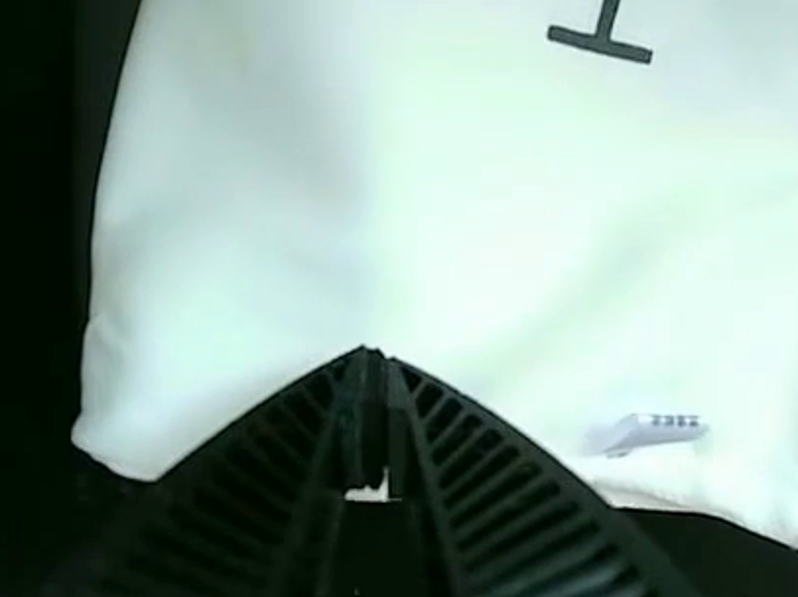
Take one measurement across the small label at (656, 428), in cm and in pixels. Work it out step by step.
Physical size ≈ 2.1 cm
Endpoints: (585, 444), (701, 419)
Size in pixels = √((701 - 585)² + (444 - 419)²) = 119 px
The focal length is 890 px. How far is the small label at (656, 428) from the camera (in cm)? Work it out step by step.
Depth = focal length × physical size / size in pixels = 890 × 2.1 / 119 = 15.7 cm
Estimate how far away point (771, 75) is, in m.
0.146
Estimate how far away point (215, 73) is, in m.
0.140
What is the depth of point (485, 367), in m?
0.148
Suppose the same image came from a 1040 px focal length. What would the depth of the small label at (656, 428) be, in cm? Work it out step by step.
Depth = focal length × physical size / size in pixels = 1040 × 2.1 / 119 = 18.4 cm
